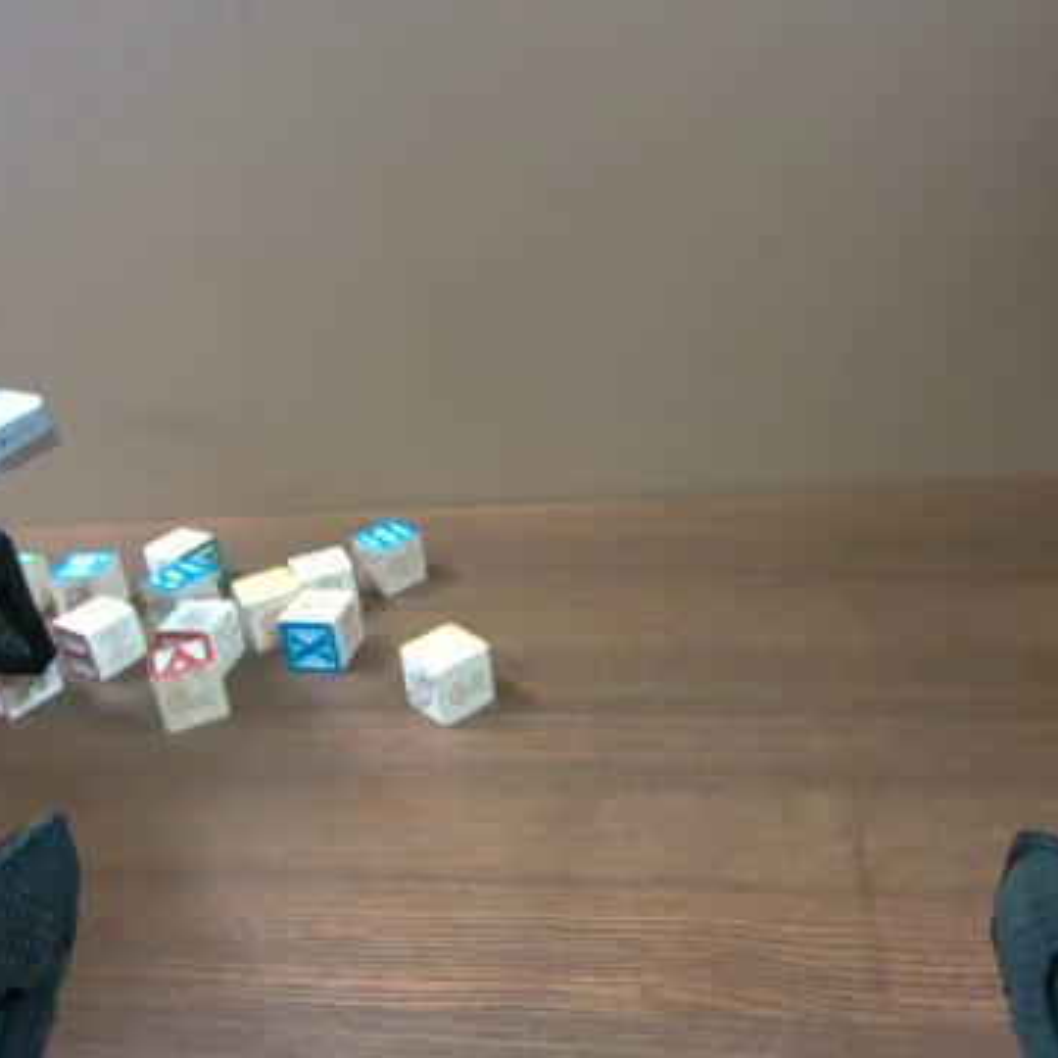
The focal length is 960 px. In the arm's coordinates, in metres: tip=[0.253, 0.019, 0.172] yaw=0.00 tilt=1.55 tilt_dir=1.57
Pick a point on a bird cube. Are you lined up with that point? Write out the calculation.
Bird cube: pixel (98, 630)
Going straight down, the gripper lands: below the picture
Gap right in the picture ~ -0.233 m
Gap up in the picture ~ 0.333 m
Picture right, in the arm's axes = (cos(yaw), sin(yaw)) = (cos(0.00), sin(0.00)) = (1.000, 0.000)
Picture up, in the arm's axes = (-sin(yaw), cos(yaw)) = (0.000, 1.000)
Move = gap right * picture right + gap up * picture up = -0.233 * (1.000, 0.000) + 0.333 * (0.000, 1.000) = (-0.233, 0.333) m
Goal = tip + move = (0.253, 0.019) + (-0.233, 0.333) = (0.020, 0.352) m
Length of the move = sqrt((-0.233)**2 + 0.333**2) = 0.406 m
Lined up (within 0.02 m)? 0.406 >= 0.02, so no
